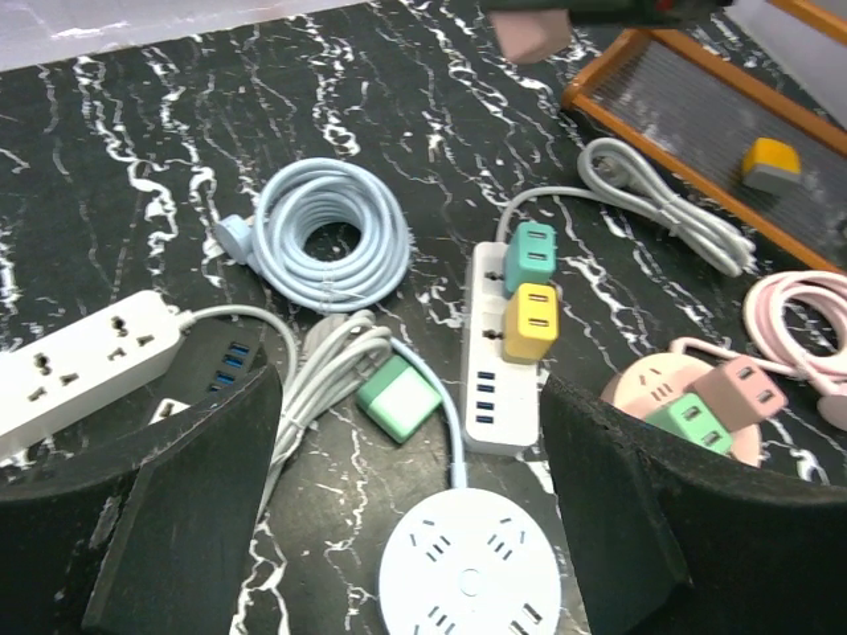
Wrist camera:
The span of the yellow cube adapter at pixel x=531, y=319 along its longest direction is 5.4 cm.
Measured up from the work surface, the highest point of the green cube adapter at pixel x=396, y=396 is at 2.7 cm.
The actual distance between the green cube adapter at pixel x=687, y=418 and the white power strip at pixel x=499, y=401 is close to 11.5 cm.
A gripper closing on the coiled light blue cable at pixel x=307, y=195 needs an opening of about 10.8 cm.
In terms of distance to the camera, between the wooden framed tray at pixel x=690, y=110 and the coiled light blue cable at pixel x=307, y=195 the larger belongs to the wooden framed tray.
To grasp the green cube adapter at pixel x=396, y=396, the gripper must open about 4.5 cm.
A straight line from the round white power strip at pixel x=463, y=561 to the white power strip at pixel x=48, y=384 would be 27.6 cm long.
